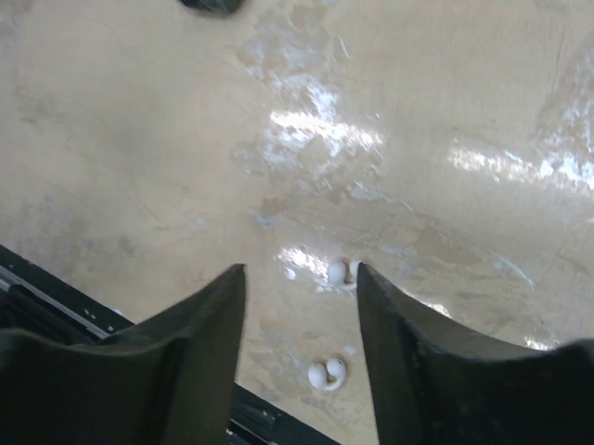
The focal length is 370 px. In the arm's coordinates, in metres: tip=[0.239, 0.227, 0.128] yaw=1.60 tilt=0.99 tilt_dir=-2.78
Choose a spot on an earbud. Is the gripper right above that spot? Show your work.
Earbud: pixel (335, 368)
Spot straight below the gripper: (376, 258)
Offset right in the image ≈ -0.030 m
Offset up in the image ≈ -0.081 m
Image right, in the arm's axes = (cos(yaw), sin(yaw)) = (cos(1.60), sin(1.60)) = (-0.029, 1.000)
Image up, in the arm's axes = (-sin(yaw), cos(yaw)) = (-1.000, -0.029)
Move = offset right × image right + offset up × image up = -0.030 × (-0.029, 1.000) + (-0.081) × (-1.000, -0.029) = (0.082, -0.028) m
Target = tip + move = (0.239, 0.227) + (0.082, -0.028) = (0.321, 0.199) m
Distance to move = √(0.082² + (-0.028)²) = 0.087 m
Lined up (within 0.02 m)? 0.087 ≥ 0.02, so no
